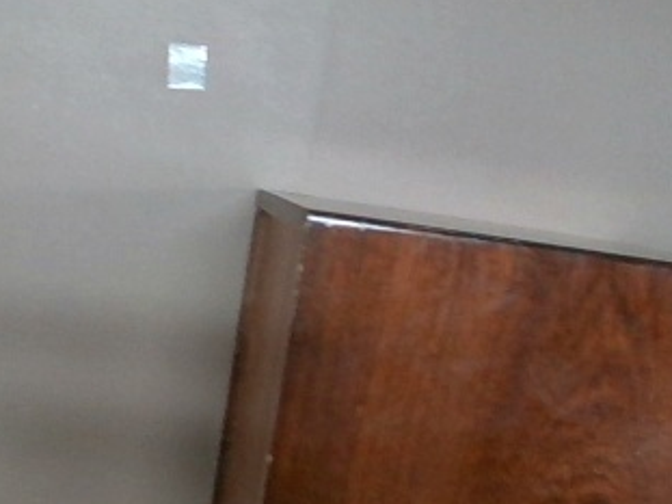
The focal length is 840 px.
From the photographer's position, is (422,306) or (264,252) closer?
(422,306)

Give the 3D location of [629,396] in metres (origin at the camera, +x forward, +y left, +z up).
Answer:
(0.411, -0.133, -0.066)

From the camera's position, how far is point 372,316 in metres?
0.38

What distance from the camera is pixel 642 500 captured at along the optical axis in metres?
0.42

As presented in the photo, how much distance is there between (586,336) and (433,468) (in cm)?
9.2

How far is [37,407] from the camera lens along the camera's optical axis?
555mm

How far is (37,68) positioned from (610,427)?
1.308ft

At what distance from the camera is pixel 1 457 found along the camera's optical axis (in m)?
0.55

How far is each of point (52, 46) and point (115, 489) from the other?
308 mm

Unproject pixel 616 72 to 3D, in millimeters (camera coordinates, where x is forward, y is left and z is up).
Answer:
(618, -193, 125)

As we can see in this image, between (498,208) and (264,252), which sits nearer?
(264,252)

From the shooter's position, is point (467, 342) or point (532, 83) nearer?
point (467, 342)

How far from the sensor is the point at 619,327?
40.6 cm

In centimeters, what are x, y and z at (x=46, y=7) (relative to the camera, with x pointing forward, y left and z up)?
(52.8, 19.0, 16.2)

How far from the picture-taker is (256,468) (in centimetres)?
41.0

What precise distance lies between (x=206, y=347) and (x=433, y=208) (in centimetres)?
18.5

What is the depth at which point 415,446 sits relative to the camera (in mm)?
391

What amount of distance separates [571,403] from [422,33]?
0.941 feet

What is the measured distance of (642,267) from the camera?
15.97 inches

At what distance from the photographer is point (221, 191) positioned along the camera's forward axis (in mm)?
567

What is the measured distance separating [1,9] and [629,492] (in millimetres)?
458

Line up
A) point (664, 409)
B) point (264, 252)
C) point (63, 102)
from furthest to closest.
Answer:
point (63, 102) > point (264, 252) > point (664, 409)

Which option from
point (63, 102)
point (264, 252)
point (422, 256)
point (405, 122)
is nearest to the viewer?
point (422, 256)
